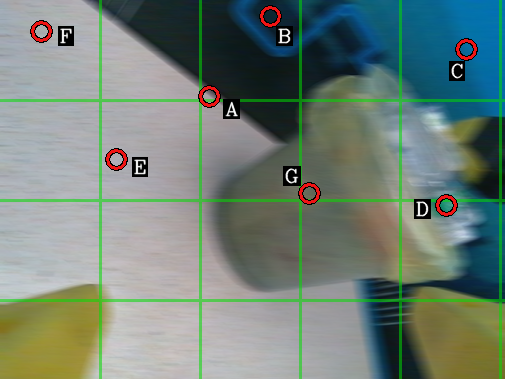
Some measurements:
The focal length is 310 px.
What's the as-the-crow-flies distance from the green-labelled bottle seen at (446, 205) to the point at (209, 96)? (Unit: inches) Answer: 17.7 inches
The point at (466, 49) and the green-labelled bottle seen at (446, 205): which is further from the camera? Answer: the point at (466, 49)
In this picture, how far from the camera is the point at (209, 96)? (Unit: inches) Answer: 23.9 inches
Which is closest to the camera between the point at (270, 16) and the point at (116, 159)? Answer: the point at (116, 159)
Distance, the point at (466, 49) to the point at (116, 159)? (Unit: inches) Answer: 24.9 inches
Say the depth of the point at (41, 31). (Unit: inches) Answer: 15.2 inches
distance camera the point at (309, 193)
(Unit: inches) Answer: 14.3 inches
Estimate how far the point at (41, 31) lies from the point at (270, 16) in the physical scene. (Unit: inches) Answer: 12.9 inches
